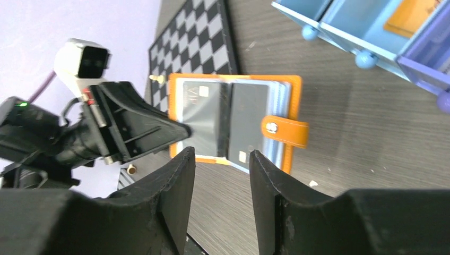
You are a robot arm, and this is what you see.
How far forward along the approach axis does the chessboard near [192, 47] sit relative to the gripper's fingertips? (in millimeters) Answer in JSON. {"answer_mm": 359}
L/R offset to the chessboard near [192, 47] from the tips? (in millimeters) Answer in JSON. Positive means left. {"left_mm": 69}
